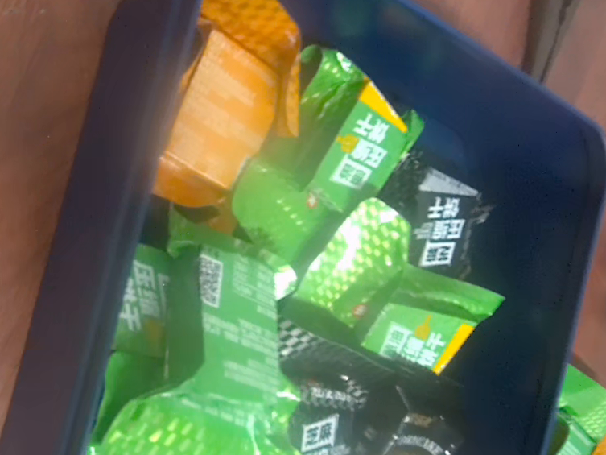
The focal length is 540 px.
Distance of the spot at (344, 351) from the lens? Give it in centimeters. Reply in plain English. From the lens, the spot at (344, 351) is about 21.3 cm away.
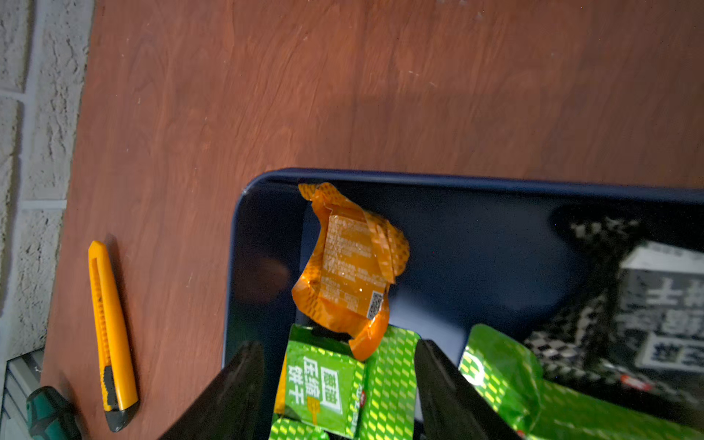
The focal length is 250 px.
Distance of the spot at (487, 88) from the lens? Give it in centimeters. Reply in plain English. From the lens, the spot at (487, 88) is about 11.2 cm away.
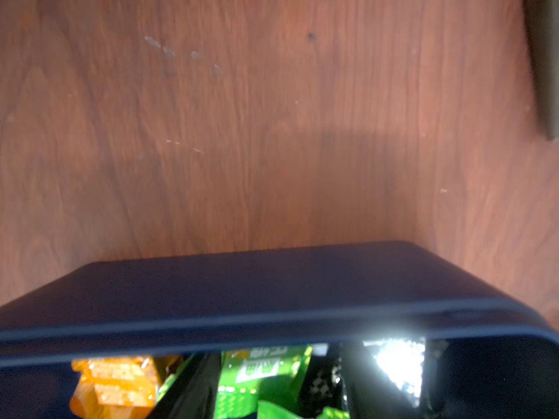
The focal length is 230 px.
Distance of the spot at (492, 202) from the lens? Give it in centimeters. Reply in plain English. From the lens, the spot at (492, 202) is about 10.6 cm away.
